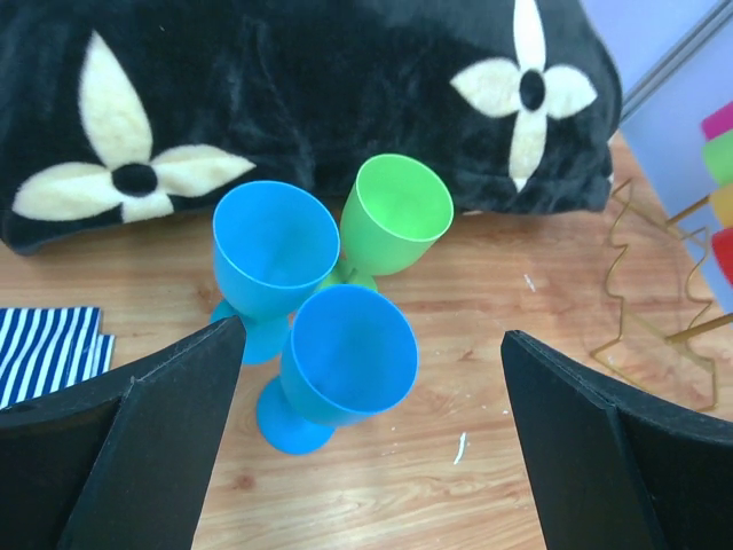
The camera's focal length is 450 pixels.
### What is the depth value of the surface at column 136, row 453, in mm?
Approximately 84 mm.

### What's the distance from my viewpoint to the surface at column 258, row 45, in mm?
328 mm from the camera.

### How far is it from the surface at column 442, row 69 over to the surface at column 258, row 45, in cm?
Approximately 15.5 cm.

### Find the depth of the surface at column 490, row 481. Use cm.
The camera is 43.9 cm from the surface at column 490, row 481.

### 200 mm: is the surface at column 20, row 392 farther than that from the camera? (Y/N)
Y

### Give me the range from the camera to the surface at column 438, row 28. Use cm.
Looks like 37.5 cm.

